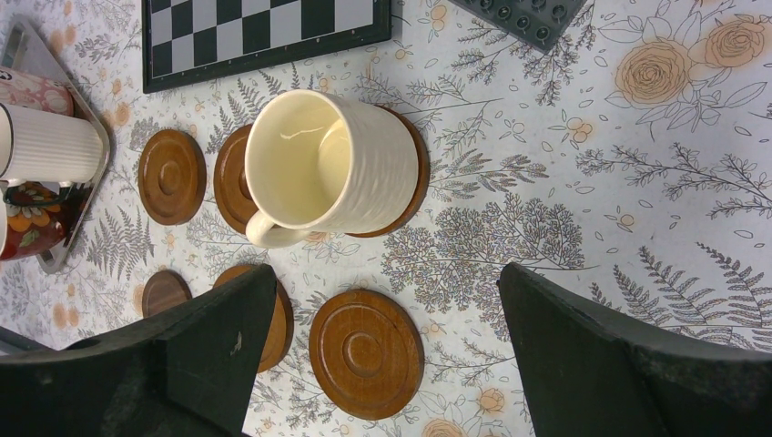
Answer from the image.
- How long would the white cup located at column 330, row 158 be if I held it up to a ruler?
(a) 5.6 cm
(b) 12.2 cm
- (b) 12.2 cm
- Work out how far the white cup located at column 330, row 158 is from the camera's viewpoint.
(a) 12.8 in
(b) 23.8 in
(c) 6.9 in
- (a) 12.8 in
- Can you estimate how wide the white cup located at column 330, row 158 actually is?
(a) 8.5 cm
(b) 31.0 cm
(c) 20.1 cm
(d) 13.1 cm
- (a) 8.5 cm
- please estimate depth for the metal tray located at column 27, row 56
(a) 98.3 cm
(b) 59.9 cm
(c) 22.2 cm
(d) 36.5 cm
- (b) 59.9 cm
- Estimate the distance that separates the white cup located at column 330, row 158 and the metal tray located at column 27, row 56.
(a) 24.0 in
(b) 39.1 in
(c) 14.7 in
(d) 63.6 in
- (a) 24.0 in
